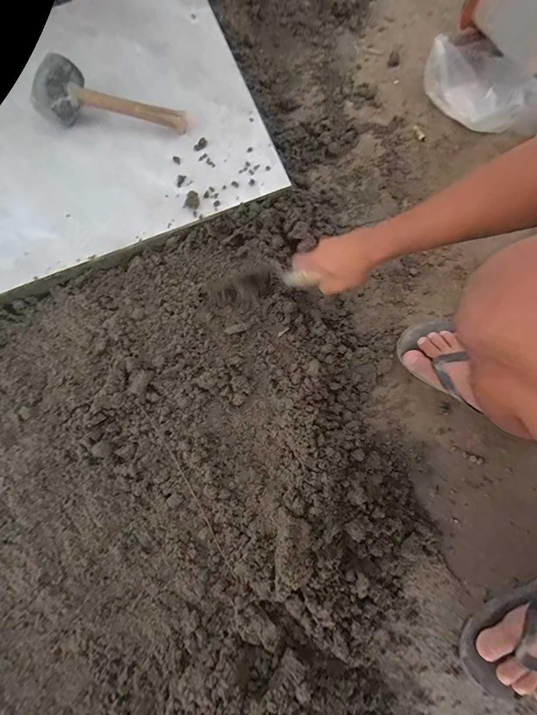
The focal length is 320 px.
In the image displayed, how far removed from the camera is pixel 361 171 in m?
0.657

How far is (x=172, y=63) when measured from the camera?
667mm

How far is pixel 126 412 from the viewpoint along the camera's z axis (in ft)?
1.777

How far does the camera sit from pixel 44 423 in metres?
0.547

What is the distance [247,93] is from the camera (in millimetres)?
631

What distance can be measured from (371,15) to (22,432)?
1129 mm

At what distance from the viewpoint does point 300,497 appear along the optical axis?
46.9 centimetres

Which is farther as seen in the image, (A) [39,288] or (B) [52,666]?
(A) [39,288]

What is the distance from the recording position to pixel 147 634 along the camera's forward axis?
0.462 meters

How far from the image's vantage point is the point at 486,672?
0.438 m

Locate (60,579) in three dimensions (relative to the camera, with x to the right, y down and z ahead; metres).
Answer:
(-0.314, 0.335, 0.485)

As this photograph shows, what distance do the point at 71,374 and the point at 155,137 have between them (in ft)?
1.551

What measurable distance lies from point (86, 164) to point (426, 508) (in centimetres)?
86.1

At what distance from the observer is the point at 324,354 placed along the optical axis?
54.6 centimetres

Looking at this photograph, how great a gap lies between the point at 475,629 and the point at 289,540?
30.5cm

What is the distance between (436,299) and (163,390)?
0.512 meters

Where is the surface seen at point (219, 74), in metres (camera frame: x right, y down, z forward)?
(-0.098, -0.571, 0.649)

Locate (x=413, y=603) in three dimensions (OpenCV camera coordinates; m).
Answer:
(0.214, 0.364, 0.477)

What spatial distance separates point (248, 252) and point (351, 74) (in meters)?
0.481

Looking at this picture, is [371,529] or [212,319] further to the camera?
[212,319]

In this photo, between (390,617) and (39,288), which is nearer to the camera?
(390,617)
